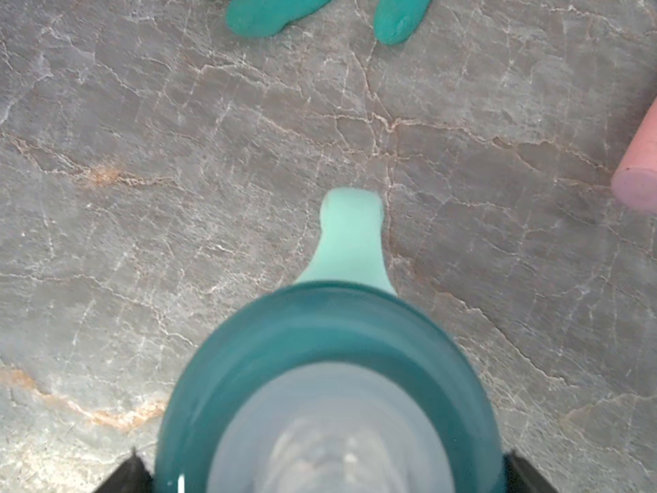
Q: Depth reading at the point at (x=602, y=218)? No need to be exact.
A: ~0.24 metres
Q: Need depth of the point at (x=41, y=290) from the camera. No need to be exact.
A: ~0.23 metres
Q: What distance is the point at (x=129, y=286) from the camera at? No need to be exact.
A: ~0.23 metres
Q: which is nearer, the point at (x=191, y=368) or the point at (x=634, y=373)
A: the point at (x=191, y=368)
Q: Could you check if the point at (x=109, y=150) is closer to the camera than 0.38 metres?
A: yes
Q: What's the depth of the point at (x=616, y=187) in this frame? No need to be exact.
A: ~0.22 metres
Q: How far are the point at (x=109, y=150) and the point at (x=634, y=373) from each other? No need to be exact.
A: ~0.28 metres
